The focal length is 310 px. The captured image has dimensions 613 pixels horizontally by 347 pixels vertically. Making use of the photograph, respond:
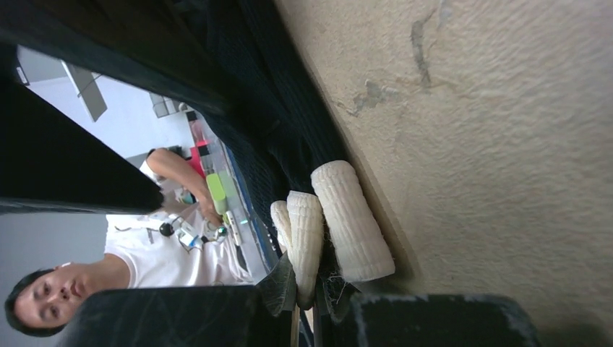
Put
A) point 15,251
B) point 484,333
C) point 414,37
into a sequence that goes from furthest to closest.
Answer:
point 15,251 > point 414,37 > point 484,333

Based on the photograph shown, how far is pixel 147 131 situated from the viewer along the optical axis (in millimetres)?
2691

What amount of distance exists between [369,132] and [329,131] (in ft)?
0.07

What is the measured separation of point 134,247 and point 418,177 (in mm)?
1191

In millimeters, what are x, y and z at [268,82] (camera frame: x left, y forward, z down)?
(17, 124, -38)

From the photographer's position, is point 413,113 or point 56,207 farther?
point 56,207

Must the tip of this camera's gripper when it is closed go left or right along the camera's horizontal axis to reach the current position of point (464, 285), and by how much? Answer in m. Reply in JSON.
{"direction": "right", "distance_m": 0.036}

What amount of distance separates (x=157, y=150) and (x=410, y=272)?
4.010ft

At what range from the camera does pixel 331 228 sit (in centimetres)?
9.8

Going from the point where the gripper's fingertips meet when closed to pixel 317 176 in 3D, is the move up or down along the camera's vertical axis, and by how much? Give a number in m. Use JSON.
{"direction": "up", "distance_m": 0.036}

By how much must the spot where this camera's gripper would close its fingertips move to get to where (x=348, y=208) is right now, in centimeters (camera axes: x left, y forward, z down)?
(-1.3, -5.2, -2.7)

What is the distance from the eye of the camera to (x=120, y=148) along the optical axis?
2.65 metres

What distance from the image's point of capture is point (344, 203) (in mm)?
95

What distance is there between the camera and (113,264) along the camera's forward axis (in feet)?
3.32

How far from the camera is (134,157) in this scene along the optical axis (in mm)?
2665

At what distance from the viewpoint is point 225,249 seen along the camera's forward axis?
1.13m

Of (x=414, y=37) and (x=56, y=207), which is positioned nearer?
(x=414, y=37)

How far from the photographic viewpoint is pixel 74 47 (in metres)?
0.07

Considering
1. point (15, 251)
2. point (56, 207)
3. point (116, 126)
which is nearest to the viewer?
point (56, 207)

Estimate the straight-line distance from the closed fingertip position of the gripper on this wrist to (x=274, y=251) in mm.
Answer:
188

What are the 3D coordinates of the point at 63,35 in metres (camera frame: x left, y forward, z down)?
(0.056, 0.070, -0.032)

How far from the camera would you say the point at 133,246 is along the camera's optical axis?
1056 millimetres

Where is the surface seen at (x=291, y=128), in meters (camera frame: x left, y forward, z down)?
(0.008, 0.123, -0.019)

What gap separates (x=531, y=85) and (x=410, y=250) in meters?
0.05

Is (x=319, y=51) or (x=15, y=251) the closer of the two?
(x=319, y=51)

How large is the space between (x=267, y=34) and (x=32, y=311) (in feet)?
3.50

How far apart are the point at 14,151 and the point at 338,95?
4.70 inches
